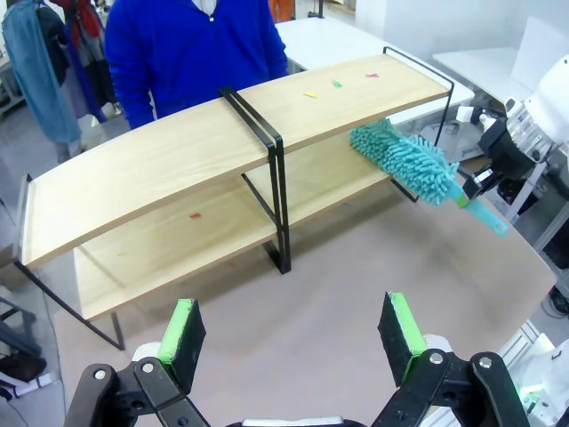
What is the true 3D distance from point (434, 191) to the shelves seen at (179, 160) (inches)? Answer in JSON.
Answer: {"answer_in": 17.9}
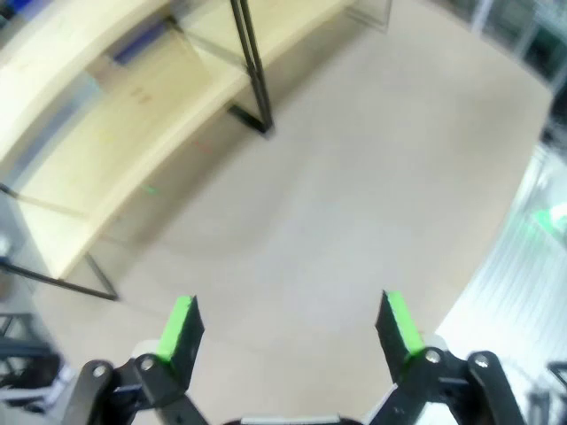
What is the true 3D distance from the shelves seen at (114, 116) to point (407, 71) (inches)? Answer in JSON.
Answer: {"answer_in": 22.5}
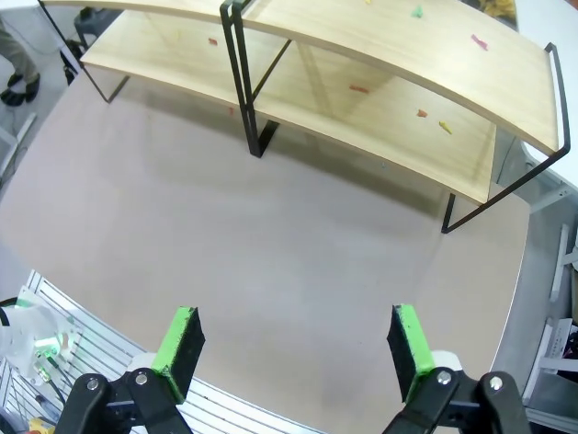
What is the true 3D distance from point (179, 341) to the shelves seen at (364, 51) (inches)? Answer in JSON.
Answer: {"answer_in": 12.5}
